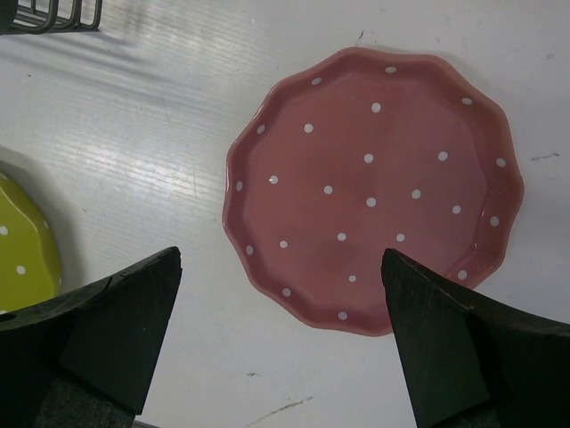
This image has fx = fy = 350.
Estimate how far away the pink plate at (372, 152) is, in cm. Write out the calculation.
Real size ≈ 19.5 cm
Edges: (239, 255), (506, 119)
Apparent size = √((506 - 239)² + (255 - 119)²) = 300 px
Distance = focal length · real size / apparent size = 350 · 19.5 / 300 = 22.8 cm
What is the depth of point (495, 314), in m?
0.078
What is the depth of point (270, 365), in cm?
30.2
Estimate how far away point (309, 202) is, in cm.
25.0
